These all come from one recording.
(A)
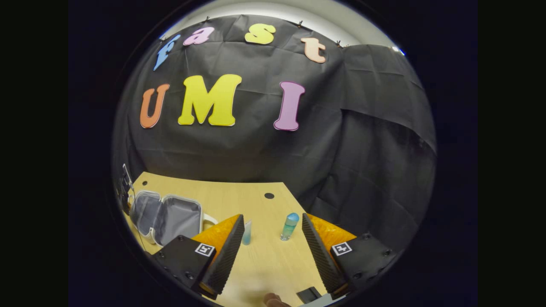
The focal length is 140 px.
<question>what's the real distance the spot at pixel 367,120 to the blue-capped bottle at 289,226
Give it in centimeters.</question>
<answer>about 87.7 cm</answer>
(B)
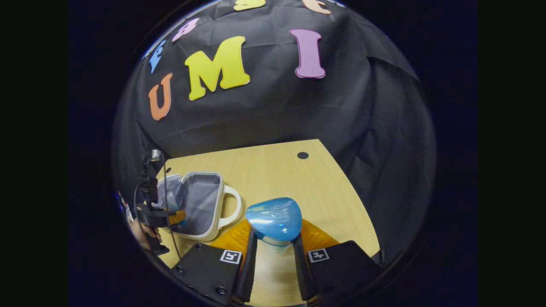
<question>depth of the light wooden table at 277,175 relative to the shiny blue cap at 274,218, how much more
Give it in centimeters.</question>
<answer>about 47.7 cm</answer>
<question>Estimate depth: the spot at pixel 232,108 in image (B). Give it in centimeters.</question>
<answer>about 63.9 cm</answer>
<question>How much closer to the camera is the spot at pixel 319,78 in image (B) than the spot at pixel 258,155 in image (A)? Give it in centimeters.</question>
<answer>29.1 cm</answer>
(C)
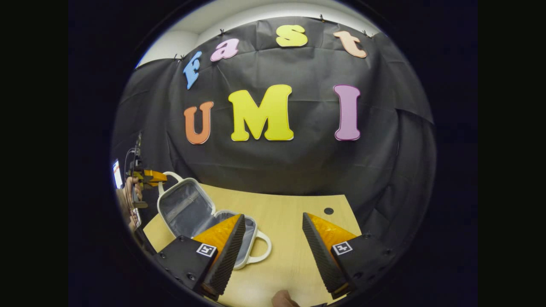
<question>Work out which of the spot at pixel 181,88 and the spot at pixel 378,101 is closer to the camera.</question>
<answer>the spot at pixel 378,101</answer>
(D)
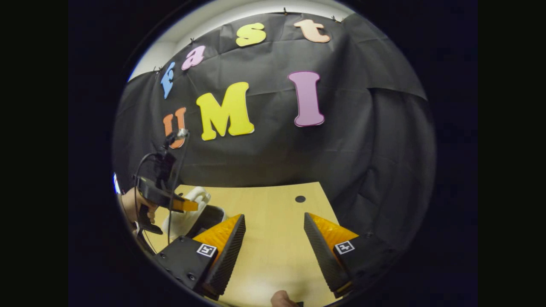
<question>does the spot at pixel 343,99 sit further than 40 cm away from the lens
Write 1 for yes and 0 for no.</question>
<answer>1</answer>
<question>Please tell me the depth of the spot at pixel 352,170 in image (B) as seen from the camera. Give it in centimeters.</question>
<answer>about 105.5 cm</answer>
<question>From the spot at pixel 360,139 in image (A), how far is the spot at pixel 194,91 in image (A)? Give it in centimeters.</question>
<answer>about 108.0 cm</answer>
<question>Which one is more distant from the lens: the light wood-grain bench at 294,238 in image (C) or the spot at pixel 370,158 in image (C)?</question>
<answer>the spot at pixel 370,158 in image (C)</answer>
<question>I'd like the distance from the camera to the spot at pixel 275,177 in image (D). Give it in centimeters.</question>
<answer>about 84.8 cm</answer>
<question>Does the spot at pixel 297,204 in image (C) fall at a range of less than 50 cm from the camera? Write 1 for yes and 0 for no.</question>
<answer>0</answer>
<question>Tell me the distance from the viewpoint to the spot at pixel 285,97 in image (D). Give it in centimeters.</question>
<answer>about 61.5 cm</answer>
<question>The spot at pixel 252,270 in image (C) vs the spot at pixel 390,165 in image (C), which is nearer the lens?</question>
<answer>the spot at pixel 252,270 in image (C)</answer>
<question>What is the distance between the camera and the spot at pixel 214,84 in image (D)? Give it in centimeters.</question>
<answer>about 63.1 cm</answer>
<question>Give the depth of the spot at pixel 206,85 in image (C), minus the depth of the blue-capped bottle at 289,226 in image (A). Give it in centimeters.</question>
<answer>28.1 cm</answer>
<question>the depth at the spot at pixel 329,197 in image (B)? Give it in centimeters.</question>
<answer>about 46.1 cm</answer>
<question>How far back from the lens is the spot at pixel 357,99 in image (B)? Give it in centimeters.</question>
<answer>about 62.3 cm</answer>
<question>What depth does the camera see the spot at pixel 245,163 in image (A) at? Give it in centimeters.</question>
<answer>about 82.3 cm</answer>
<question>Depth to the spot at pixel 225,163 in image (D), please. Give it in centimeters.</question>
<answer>about 83.3 cm</answer>
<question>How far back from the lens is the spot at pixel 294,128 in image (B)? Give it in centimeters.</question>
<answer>about 74.7 cm</answer>
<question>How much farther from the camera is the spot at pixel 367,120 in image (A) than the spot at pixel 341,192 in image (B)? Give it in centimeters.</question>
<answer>24.8 cm</answer>
